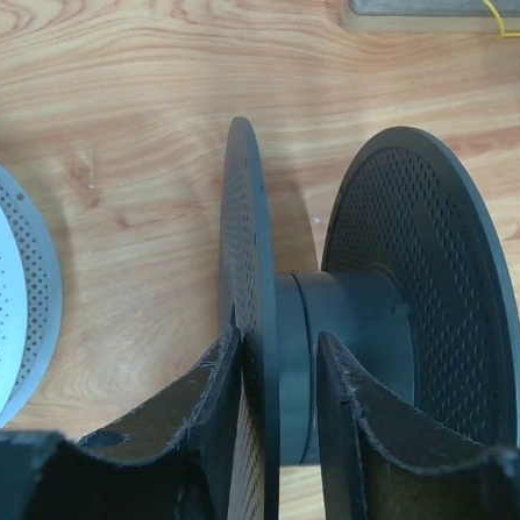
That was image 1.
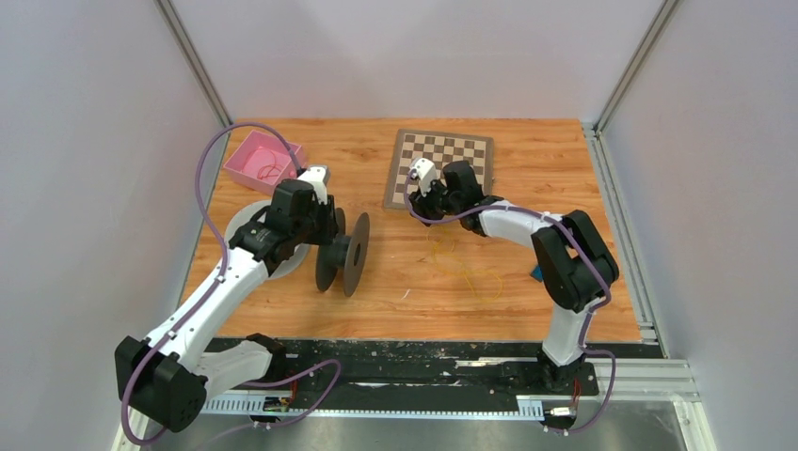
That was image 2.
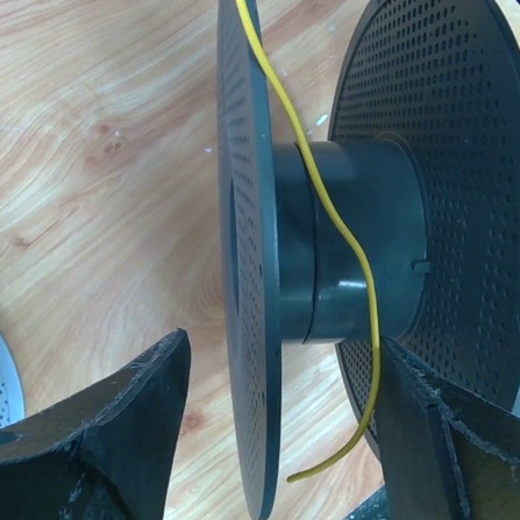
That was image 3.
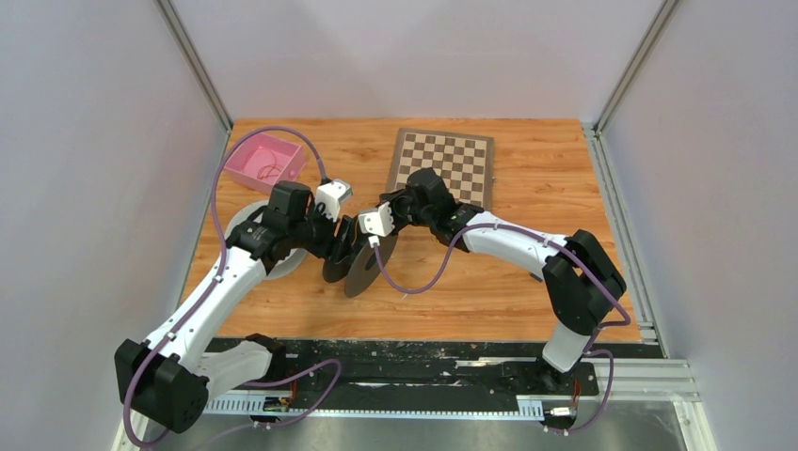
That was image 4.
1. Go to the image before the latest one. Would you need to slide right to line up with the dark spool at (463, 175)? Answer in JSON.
{"estimate": true}
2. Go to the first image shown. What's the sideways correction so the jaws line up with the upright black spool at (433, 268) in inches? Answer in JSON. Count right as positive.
{"right_in": 2.0}
